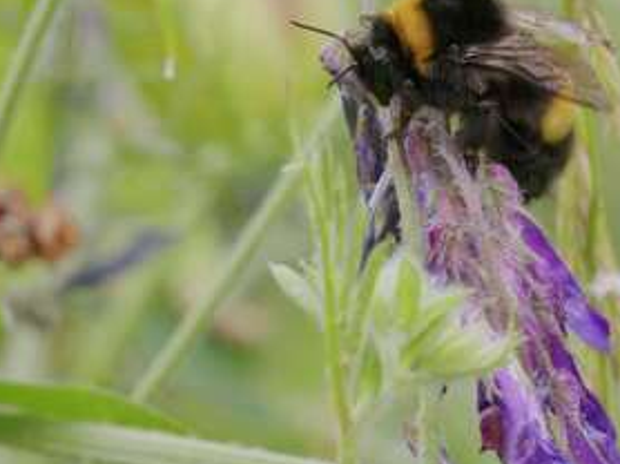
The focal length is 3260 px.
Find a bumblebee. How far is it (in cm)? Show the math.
Position in the image: (482, 74)
Edge pixels: (295, 23), (605, 108)
Span in pixels = sqrt((605 - 295)**2 + (108 - 23)**2) = 321 px
Actual span ~ 2.1 cm
Depth = focal length * actual span / span in pixels = 3260 * 2.1 / 321 = 21.3 cm
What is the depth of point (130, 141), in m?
0.297
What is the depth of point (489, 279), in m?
0.185
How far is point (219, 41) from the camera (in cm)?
28.6
